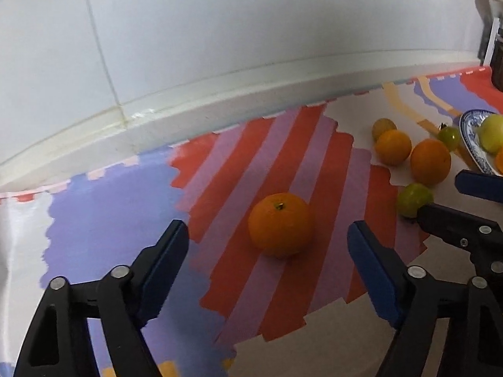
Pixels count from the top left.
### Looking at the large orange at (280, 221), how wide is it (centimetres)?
about 4.0 cm

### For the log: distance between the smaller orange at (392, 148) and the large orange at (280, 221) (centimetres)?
about 12.4 cm

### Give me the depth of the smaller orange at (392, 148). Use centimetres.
about 19.2 cm

